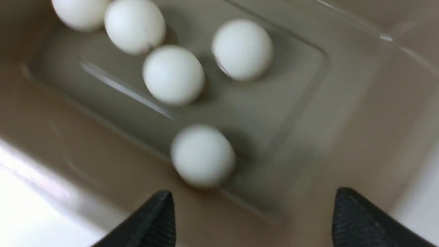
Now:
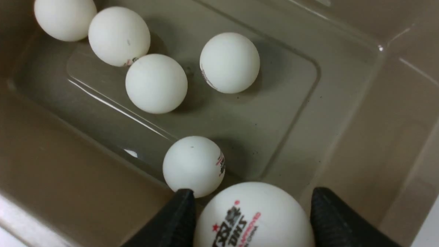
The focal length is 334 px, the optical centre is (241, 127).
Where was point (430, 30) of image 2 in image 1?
[434, 21]
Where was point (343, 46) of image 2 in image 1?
[349, 35]
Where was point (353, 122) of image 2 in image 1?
[359, 108]
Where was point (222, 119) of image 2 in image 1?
[234, 106]
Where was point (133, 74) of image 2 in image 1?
[150, 63]
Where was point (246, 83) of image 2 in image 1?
[259, 71]
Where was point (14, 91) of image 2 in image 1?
[29, 78]
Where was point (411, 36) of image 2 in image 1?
[415, 26]
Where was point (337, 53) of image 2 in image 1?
[343, 43]
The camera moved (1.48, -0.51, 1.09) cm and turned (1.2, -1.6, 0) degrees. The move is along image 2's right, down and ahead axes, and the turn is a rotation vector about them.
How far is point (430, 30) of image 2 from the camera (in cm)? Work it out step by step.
Match in image 1: (434, 21)
Lens distortion: small
Without the rotation = (434, 21) rotated by (-1.2, 1.6, 0) degrees = (445, 27)
Shift in x = 445 - 430 = 15 px
Pixels from centre = 445 - 241 = 204 px
Depth = (focal length · move right - pixels from centre · move ahead) / shift = (334 · 1.48 - 204 · 1.09) / 15 = (494.32 - 222.36) / 15 = 271.96 / 15 = 18.1 cm
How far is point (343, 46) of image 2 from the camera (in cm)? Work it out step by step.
Match in image 1: (349, 35)
Lens distortion: small
Without the rotation = (349, 35) rotated by (-1.2, 1.6, 0) degrees = (359, 42)
Shift in x = 359 - 343 = 16 px
Pixels from centre = 359 - 241 = 118 px
Depth = (focal length · move right - pixels from centre · move ahead) / shift = (334 · 1.48 - 118 · 1.09) / 16 = (494.32 - 128.62) / 16 = 365.7 / 16 = 22.9 cm
